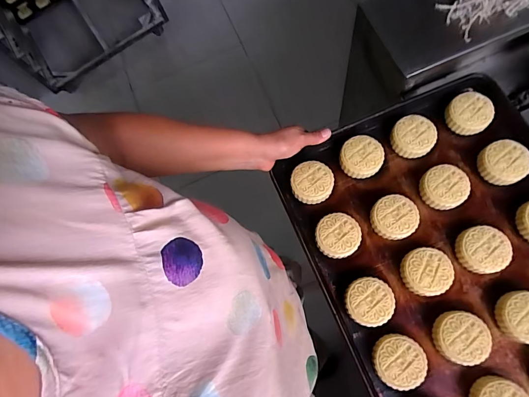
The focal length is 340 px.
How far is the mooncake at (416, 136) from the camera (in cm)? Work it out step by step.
Edge pixels: (389, 137), (437, 137)
Real span ≈ 7.7 cm
Apparent span = 437 - 389 = 48 px
Depth = focal length · real span / apparent span = 340 · 7.7 / 48 = 54.5 cm
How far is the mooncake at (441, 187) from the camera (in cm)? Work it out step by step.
Edge pixels: (419, 187), (470, 187)
Real span ≈ 8.0 cm
Apparent span = 470 - 419 = 51 px
Depth = focal length · real span / apparent span = 340 · 8.0 / 51 = 53.3 cm
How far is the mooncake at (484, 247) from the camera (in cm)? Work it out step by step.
Edge pixels: (454, 250), (513, 250)
Real span ≈ 8.4 cm
Apparent span = 513 - 454 = 59 px
Depth = focal length · real span / apparent span = 340 · 8.4 / 59 = 48.4 cm
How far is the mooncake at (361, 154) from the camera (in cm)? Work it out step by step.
Edge pixels: (339, 157), (384, 157)
Real span ≈ 7.4 cm
Apparent span = 384 - 339 = 45 px
Depth = focal length · real span / apparent span = 340 · 7.4 / 45 = 55.9 cm
